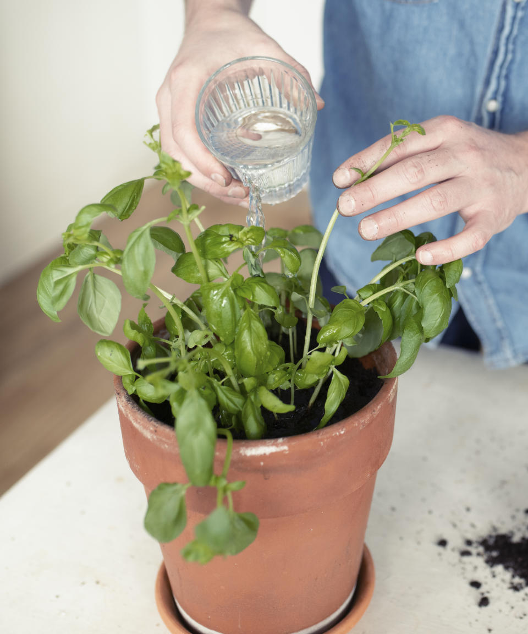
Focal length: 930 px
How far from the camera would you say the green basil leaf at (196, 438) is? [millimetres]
485 mm.
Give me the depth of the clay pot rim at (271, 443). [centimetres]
Maybe 54.0 cm.
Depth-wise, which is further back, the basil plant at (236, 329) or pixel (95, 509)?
Pixel (95, 509) is the more distant one.
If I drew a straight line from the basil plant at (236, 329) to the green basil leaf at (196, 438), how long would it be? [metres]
Best guess: 0.101 m.
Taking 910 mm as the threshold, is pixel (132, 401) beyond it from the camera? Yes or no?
no
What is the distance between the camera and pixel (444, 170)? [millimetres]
Close to 659 mm.
